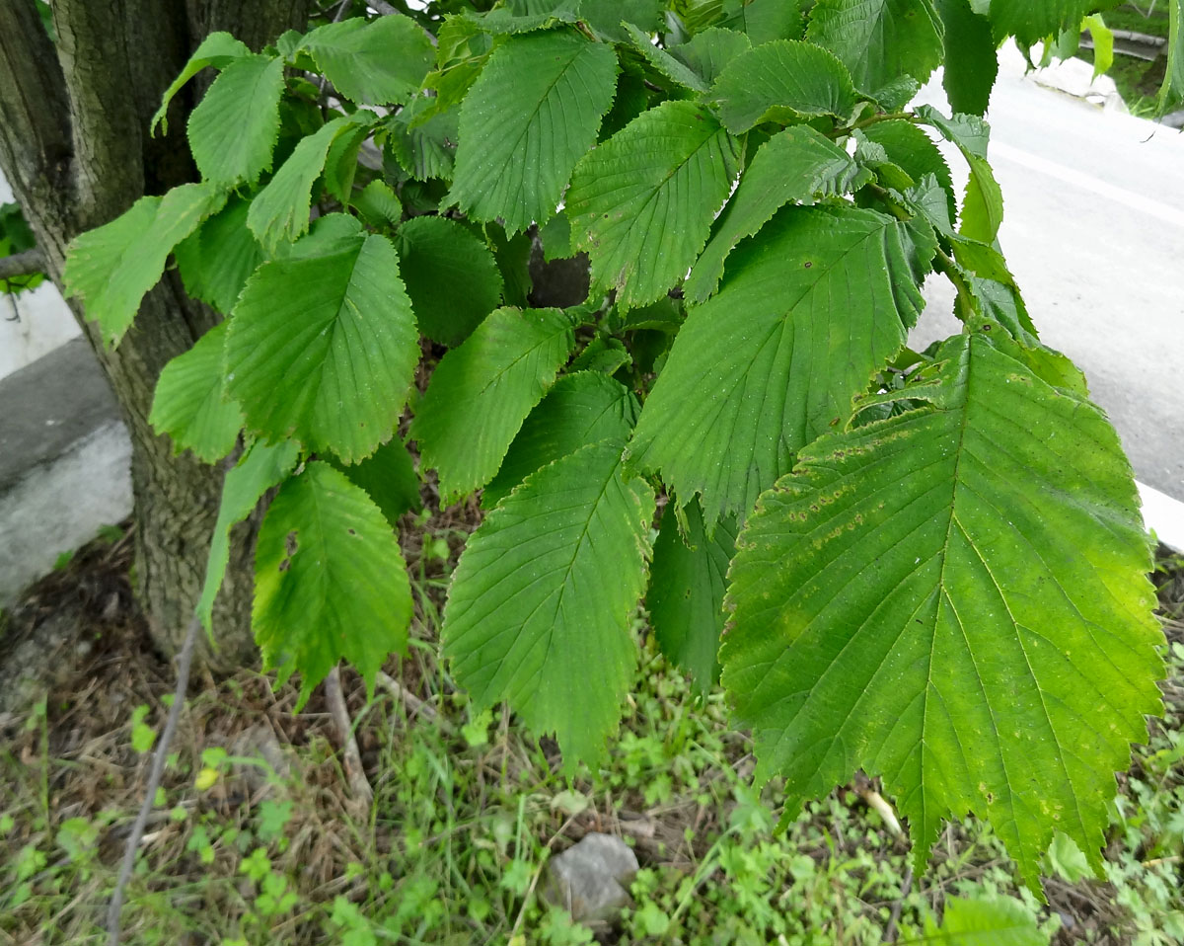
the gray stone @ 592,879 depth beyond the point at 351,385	35.1 centimeters
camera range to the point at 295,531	38.8 centimeters
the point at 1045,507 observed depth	24.0 centimeters
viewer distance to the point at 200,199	42.5 centimeters
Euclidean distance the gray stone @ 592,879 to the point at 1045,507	58.0 centimeters
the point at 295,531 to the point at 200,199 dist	17.9 centimeters
